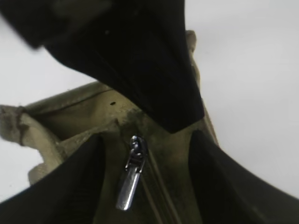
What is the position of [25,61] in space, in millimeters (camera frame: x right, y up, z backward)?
(-178, 60, -329)

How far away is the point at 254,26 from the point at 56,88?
0.31 metres

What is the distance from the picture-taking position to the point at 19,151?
1.009ft

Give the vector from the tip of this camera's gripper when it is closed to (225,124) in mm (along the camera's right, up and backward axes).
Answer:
(107, -3, -203)

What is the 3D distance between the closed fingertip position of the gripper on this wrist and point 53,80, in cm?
25.4

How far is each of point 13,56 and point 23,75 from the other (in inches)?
1.30

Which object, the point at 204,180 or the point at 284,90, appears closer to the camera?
the point at 204,180

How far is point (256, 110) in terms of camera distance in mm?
333

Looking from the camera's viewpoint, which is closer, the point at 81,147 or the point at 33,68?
the point at 81,147

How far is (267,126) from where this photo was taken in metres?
0.33

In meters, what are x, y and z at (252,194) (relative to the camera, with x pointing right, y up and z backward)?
(0.030, -0.027, -0.068)

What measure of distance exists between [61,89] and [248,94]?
0.27 meters

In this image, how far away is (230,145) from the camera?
1.042 feet

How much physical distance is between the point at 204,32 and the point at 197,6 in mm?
43

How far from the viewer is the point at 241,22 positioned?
35.6 centimetres

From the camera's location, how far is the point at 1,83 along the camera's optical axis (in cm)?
32.0

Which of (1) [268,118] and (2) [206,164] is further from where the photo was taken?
(1) [268,118]

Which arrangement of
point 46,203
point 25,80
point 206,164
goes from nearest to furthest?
point 46,203 < point 206,164 < point 25,80

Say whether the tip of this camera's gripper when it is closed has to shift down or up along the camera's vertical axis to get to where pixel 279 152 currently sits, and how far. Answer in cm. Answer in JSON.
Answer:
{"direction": "down", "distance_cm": 4.4}

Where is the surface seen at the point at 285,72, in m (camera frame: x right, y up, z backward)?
(0.200, 0.047, -0.343)

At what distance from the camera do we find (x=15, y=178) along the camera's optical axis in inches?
11.82

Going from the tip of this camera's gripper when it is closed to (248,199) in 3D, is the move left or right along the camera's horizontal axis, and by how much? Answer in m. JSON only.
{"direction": "right", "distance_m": 0.029}

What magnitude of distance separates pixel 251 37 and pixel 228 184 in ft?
1.09

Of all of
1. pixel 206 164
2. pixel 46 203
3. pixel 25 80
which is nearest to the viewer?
pixel 46 203

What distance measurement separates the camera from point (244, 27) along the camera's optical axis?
355 mm

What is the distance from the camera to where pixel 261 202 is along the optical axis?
2.48 inches
